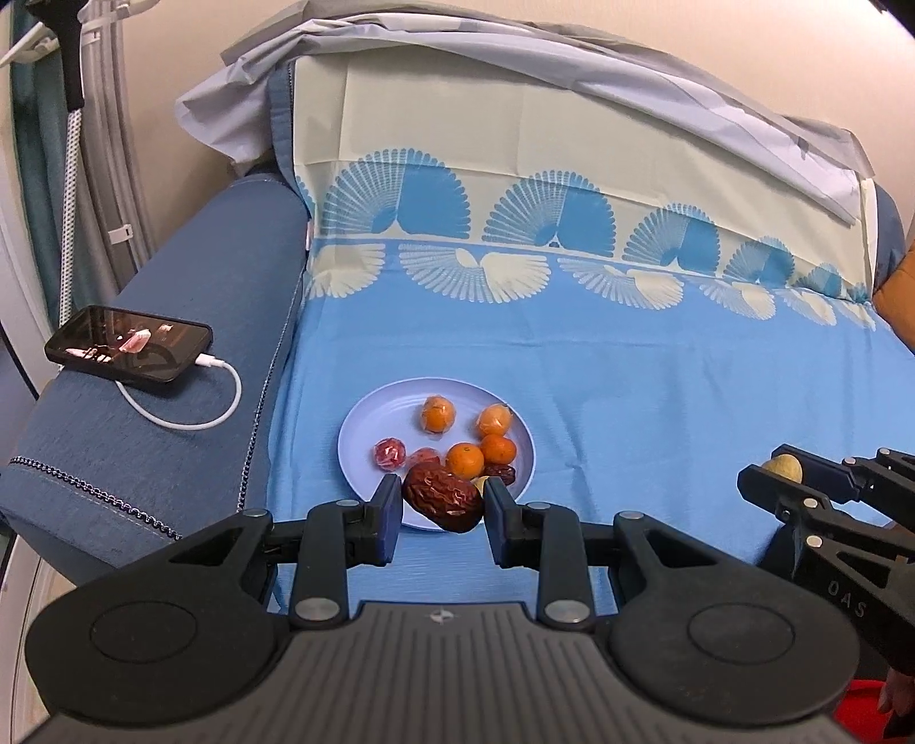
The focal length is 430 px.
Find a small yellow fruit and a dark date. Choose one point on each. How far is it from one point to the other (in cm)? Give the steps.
Small yellow fruit: pixel (786, 466), depth ≈ 15.6 cm
Dark date: pixel (446, 499), depth ≈ 13.4 cm
Difference across the image ≈ 16.8 cm
Depth difference = 15.6 - 13.4 = 2.2 cm
Total distance = sqrt(difference across the image^2 + depth difference^2) = sqrt(16.8^2 + 2.2^2) = 16.9 cm
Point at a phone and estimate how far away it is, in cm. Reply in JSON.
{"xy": [138, 349], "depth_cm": 27.5}
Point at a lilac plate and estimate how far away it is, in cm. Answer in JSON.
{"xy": [389, 411], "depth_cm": 47.5}
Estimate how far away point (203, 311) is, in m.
0.361
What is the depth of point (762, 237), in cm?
79.3
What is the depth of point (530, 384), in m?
0.545
